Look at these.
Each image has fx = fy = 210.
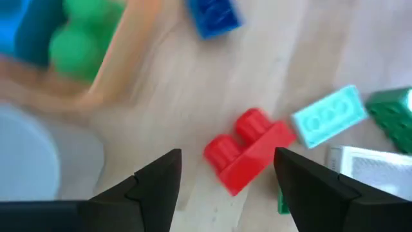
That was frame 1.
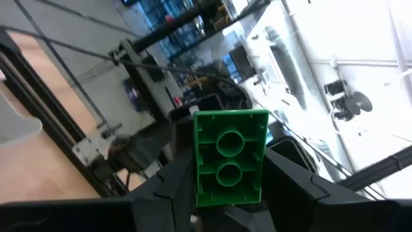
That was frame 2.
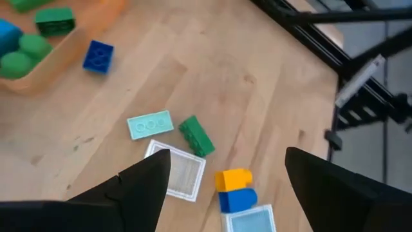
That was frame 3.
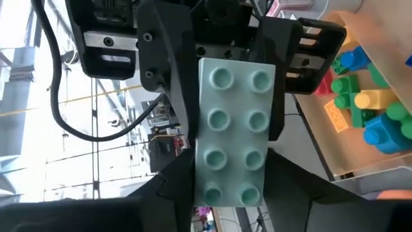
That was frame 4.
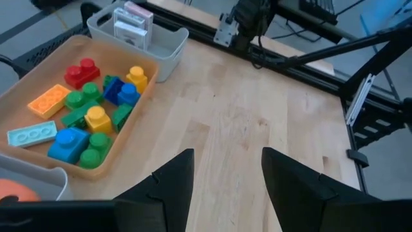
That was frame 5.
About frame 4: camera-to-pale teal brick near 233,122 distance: 8.5 centimeters
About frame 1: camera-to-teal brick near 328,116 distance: 17.6 centimeters
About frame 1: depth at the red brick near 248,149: 14.2 centimeters
